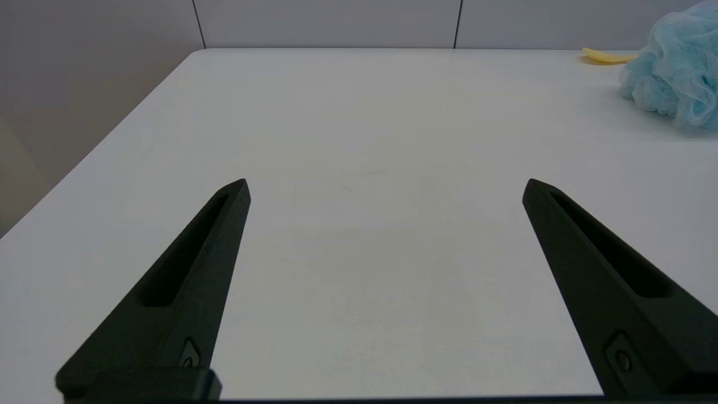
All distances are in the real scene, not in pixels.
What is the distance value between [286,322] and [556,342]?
159 millimetres

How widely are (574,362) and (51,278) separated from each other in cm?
33.3

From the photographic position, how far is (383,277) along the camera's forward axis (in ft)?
0.807

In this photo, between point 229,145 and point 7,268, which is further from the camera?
point 229,145

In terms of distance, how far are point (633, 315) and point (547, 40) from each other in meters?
0.679

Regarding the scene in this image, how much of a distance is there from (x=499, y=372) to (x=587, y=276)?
0.430ft

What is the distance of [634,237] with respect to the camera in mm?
269

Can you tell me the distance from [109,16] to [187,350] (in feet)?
2.324

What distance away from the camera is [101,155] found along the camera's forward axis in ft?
1.216

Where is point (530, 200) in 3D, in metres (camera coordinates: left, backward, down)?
(-0.057, -0.121, -0.001)

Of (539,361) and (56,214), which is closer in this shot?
(539,361)

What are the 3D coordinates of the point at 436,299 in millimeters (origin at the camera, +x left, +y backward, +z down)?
(-50, -231, 62)

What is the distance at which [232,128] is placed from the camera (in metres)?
0.410

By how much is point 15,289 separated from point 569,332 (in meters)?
0.352

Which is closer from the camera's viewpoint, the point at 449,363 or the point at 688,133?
the point at 449,363

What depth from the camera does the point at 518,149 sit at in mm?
372

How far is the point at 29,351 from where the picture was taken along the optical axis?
0.677ft

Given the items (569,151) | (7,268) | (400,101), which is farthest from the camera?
(400,101)

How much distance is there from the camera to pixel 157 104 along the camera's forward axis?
1.508 feet

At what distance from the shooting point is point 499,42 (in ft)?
2.032

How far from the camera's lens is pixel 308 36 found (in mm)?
618

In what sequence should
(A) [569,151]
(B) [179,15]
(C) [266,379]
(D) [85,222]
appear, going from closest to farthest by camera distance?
(C) [266,379], (D) [85,222], (A) [569,151], (B) [179,15]

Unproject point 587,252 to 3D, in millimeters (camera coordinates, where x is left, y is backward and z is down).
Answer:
(-55, -87, 12)
